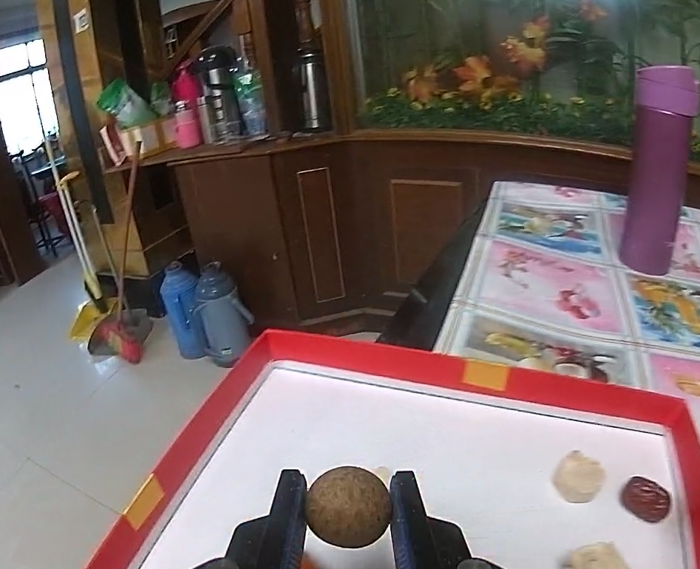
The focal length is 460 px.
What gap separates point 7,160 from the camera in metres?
2.66

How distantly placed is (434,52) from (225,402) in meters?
1.33

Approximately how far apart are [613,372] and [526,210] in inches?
12.68

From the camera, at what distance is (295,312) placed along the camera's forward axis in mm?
1613

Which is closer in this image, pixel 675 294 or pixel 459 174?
pixel 675 294

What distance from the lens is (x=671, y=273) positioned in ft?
1.35

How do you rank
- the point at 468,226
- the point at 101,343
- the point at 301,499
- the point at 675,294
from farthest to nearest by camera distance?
the point at 101,343 > the point at 468,226 > the point at 675,294 > the point at 301,499

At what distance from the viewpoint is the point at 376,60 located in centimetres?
135.1

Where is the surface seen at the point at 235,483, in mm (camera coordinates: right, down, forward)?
(-58, 97, 205)

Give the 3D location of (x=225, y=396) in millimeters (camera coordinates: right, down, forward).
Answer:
(-68, 60, 237)

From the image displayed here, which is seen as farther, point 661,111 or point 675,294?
point 675,294

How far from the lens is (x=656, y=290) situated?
377 mm

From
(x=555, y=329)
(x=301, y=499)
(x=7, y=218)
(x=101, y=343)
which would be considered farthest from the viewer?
(x=7, y=218)

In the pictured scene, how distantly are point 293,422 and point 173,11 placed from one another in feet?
18.51

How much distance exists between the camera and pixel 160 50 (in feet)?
5.87

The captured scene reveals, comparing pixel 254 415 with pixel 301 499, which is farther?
pixel 254 415

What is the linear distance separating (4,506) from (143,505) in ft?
4.93

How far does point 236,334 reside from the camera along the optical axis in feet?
5.17

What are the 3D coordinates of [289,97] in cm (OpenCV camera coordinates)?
(-20.4, -65.4, 147.6)

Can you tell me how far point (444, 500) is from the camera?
192mm

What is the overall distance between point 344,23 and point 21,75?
14.765 ft

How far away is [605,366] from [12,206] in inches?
147.61

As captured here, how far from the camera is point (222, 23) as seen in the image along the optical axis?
5.403ft
